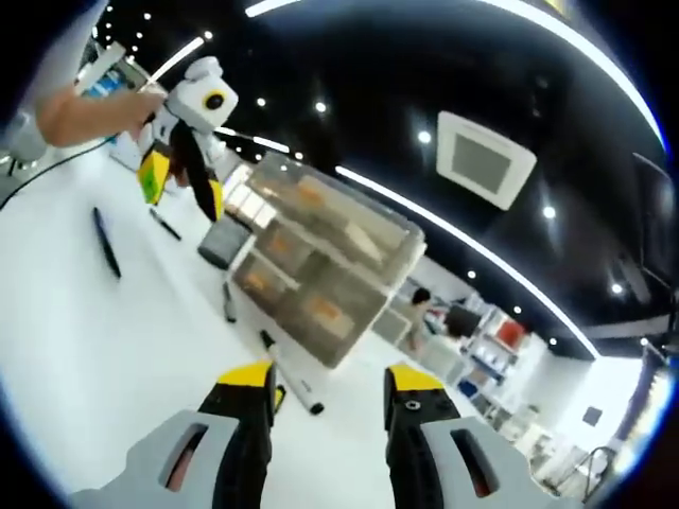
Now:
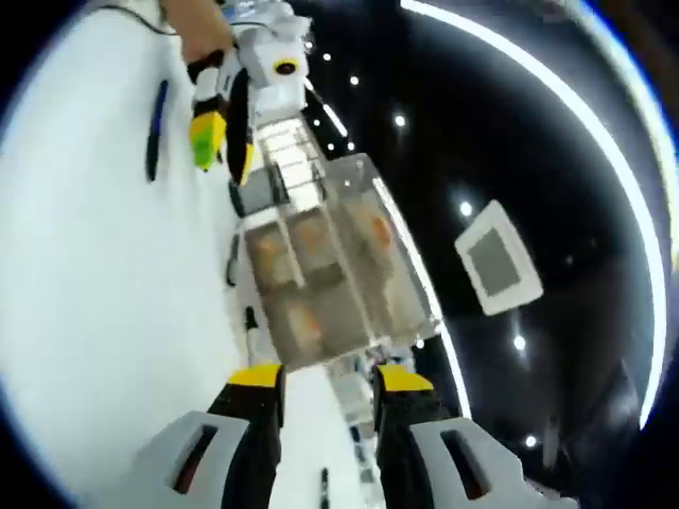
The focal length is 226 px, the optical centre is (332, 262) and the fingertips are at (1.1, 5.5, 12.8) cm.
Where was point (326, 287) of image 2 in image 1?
[319, 273]
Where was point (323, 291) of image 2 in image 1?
[319, 277]
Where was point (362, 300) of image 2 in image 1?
[350, 263]
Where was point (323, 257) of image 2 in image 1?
[301, 253]
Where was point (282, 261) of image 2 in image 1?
[272, 279]
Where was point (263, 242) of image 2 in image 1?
[251, 275]
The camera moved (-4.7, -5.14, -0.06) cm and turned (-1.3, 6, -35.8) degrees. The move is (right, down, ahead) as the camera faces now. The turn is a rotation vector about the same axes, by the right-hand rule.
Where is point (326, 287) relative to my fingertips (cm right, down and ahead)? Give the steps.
Match in image 1: (319, 273)
Lens distortion: small
Corrected for the turn = (319, 273) rotated by (1.3, -6, 35.8) degrees = (294, 251)
Disparity in y = 251 - 287 = -36 px
Pixels from centre = 251 - 262 = -11 px
Depth = (focal length · move down - pixels from centre · move ahead) / disparity = (226 · (-5.14) - (-11) · (-0.06)) / (-36) = (-1161.64 - 0.66) / (-36) = -1162.3 / (-36) = 32.3 cm
Right of the camera = (x - centre x) · depth / focal length = (326 - 332) · 32.3 / 226 = -0.9 cm
Down from the camera = (y - centre y) · depth / focal length = (287 - 262) · 32.3 / 226 = 3.6 cm
From the fingertips = (right, down, depth) - fingertips = (-0.9, 3.6, 32.3) - (1.1, 5.5, 12.8) = (-2.0, -1.9, 19.5) cm
Would closing now pinch that exact spot? no
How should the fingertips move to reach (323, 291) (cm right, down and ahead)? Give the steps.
Match in image 1: (319, 277)
Lens distortion: small
Corrected for the turn = (319, 277) rotated by (1.3, -6, 35.8) degrees = (292, 255)
Disparity in y = 255 - 291 = -36 px
Pixels from centre = 255 - 262 = -7 px
Depth = (focal length · move down - pixels from centre · move ahead) / disparity = (226 · (-5.14) - (-7) · (-0.06)) / (-36) = (-1161.64 - 0.42) / (-36) = -1162.06 / (-36) = 32.3 cm
Right of the camera = (x - centre x) · depth / focal length = (323 - 332) · 32.3 / 226 = -1.3 cm
Down from the camera = (y - centre y) · depth / focal length = (291 - 262) · 32.3 / 226 = 4.1 cm
From the fingertips = (right, down, depth) - fingertips = (-1.3, 4.1, 32.3) - (1.1, 5.5, 12.8) = (-2.4, -1.4, 19.5) cm
Would closing now pinch that exact spot? no
